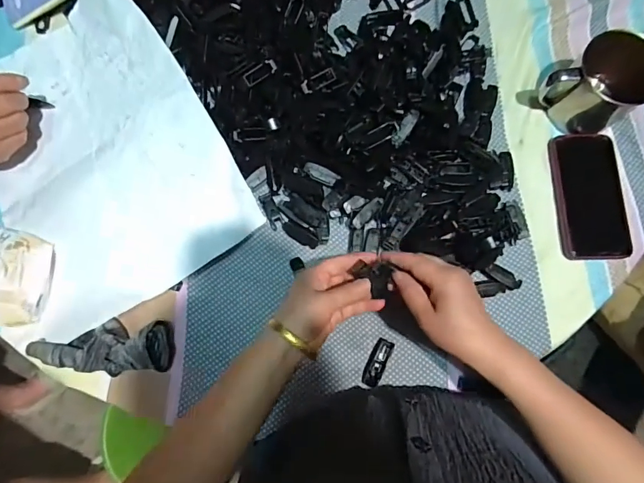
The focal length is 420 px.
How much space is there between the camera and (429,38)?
565mm

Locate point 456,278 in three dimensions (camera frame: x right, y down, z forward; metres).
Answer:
(0.119, 0.033, 0.369)

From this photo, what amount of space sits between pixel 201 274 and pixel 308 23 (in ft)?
1.17

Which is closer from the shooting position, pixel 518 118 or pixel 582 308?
pixel 582 308

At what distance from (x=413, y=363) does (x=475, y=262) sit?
0.14 m

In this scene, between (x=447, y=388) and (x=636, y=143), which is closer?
(x=447, y=388)

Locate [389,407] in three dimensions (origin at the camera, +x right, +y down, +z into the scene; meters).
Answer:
(0.065, 0.161, 0.404)

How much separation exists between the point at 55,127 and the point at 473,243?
562mm

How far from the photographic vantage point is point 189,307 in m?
0.51

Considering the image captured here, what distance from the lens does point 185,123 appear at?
0.50 meters

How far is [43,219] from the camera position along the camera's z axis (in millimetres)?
520

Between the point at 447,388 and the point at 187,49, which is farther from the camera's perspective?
the point at 187,49

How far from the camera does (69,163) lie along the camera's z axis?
53.1cm

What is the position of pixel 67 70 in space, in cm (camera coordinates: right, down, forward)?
(-35.0, -23.5, 57.3)

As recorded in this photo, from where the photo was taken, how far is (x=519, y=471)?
0.962 feet

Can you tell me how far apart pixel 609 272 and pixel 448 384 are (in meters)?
0.24

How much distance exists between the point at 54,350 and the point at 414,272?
402 mm

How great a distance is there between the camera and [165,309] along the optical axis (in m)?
0.50

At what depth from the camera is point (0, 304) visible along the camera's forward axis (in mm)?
479

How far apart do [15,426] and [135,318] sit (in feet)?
3.23

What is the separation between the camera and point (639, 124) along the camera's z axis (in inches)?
21.49
